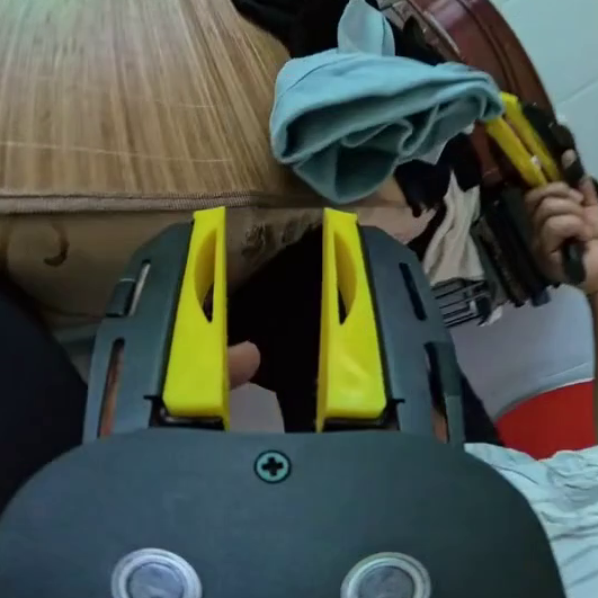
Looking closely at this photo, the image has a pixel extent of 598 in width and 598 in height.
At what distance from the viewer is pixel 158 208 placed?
198 millimetres

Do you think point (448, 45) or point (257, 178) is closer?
point (257, 178)

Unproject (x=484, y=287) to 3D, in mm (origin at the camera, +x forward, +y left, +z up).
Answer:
(1001, -641, 10)

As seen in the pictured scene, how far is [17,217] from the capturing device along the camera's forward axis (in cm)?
13.0

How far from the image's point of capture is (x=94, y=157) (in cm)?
16.6

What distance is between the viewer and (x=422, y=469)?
0.055 meters

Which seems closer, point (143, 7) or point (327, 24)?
point (143, 7)

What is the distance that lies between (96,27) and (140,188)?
7.34 inches

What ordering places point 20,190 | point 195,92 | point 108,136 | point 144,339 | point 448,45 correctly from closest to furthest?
point 144,339 < point 20,190 < point 108,136 < point 195,92 < point 448,45

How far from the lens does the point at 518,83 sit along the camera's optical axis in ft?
2.956

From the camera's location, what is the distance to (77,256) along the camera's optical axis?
0.172m

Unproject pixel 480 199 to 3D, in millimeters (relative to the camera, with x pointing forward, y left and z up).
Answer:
(906, -601, 291)

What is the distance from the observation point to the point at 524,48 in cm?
83.8

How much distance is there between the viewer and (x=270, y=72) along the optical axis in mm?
382

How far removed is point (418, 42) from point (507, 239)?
1.987ft

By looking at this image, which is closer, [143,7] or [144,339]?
[144,339]

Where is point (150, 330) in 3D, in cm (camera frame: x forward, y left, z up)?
(7.6, 3.7, -0.9)

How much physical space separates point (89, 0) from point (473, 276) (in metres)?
1.147

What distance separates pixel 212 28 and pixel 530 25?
146.2cm

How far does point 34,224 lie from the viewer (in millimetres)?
140

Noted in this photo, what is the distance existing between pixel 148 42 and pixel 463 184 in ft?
2.916

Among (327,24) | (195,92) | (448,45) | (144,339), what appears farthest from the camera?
(448,45)
